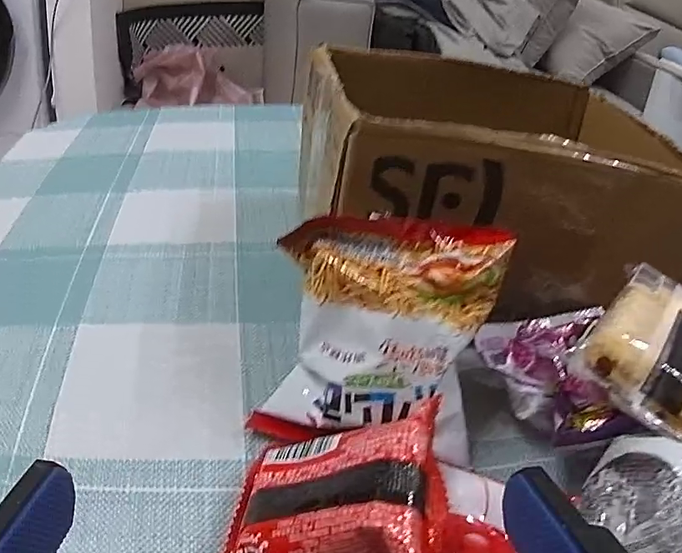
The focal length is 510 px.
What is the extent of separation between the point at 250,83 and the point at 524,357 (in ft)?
7.518

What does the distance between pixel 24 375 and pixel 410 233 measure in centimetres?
22.4

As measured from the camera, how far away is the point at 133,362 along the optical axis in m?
0.270

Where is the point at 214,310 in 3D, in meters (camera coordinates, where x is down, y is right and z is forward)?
(0.021, -0.079, 0.314)

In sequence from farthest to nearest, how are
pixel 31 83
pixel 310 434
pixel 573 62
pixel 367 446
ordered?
pixel 573 62
pixel 31 83
pixel 310 434
pixel 367 446

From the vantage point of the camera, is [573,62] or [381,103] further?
[573,62]

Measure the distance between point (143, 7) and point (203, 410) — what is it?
226.3 centimetres

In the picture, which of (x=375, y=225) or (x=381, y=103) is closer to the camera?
(x=375, y=225)

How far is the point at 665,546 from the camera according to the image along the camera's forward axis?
0.423ft

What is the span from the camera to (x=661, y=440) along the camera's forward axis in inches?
6.49

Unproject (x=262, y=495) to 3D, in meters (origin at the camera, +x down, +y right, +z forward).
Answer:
(0.082, -0.028, 0.178)

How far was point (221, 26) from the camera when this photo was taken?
2.107m

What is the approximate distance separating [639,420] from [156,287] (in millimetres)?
293

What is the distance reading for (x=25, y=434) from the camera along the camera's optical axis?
21.8cm

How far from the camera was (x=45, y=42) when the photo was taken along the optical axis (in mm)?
1461

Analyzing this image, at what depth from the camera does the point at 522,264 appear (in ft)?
0.887

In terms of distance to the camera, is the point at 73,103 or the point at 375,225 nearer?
the point at 375,225

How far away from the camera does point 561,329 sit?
0.800 feet

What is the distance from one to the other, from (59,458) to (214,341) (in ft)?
0.372

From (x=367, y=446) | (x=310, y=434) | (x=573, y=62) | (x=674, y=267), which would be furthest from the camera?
(x=573, y=62)

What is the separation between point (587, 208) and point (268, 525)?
0.722 feet

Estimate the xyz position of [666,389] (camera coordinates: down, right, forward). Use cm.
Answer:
(4.6, 14.5, 19.0)

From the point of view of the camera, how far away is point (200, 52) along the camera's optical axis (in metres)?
2.128
